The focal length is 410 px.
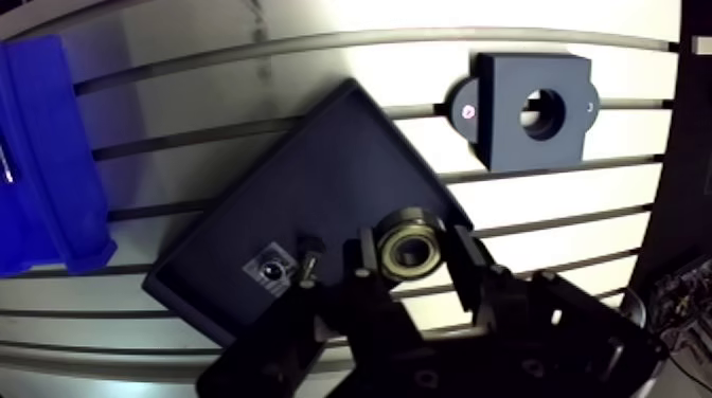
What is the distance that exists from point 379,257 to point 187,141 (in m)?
0.161

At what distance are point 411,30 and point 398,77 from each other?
32 millimetres

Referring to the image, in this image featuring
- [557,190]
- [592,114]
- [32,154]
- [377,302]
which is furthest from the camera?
[557,190]

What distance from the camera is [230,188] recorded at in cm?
25.4

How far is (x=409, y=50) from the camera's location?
0.772ft

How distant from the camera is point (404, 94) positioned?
24.8 centimetres

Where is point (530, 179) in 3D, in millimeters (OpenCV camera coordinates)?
(142, -18, 281)

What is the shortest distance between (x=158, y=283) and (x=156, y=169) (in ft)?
0.270

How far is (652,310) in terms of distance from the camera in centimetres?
167.4

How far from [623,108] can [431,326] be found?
0.816 feet

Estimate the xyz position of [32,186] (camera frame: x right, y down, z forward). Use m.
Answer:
(-0.175, -0.009, 0.182)

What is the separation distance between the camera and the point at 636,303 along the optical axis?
1.183 feet

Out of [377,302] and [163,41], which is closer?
[377,302]

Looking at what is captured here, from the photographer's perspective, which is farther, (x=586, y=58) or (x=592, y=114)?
(x=592, y=114)

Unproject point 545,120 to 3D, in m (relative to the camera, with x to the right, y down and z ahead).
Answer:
(0.141, -0.057, 0.251)

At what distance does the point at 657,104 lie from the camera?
0.857ft

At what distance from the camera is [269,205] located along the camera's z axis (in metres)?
0.274

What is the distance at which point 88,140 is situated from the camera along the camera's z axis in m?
0.247

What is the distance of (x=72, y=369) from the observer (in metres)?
0.349

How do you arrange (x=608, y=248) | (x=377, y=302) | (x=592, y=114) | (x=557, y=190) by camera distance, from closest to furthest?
(x=377, y=302), (x=592, y=114), (x=557, y=190), (x=608, y=248)

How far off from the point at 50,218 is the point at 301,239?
0.560 ft

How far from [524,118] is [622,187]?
12.9 centimetres

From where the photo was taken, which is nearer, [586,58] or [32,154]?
[32,154]
